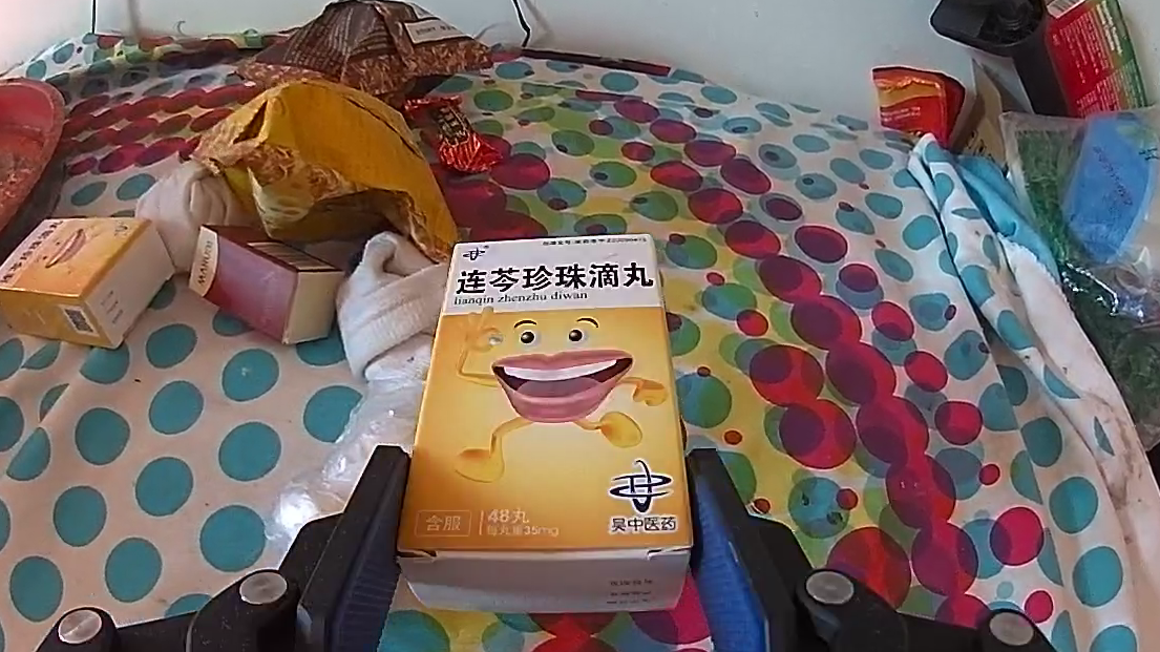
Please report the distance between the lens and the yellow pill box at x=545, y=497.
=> 10.4 centimetres
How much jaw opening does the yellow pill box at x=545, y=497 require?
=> 4.7 centimetres
